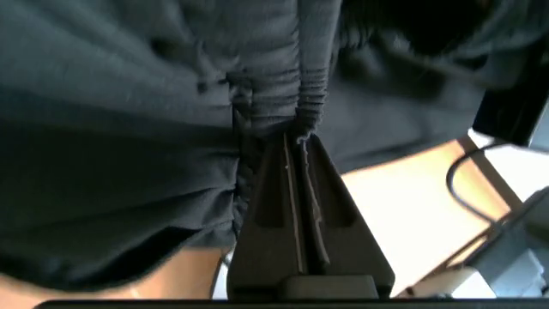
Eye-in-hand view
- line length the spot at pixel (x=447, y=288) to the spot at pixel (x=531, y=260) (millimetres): 114
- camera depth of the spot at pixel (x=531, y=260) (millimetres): 351
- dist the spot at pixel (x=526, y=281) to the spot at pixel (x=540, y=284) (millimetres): 20
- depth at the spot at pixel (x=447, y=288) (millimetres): 347
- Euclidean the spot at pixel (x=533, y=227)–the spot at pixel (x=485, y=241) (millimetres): 60
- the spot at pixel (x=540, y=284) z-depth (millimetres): 348
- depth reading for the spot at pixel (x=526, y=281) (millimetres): 345
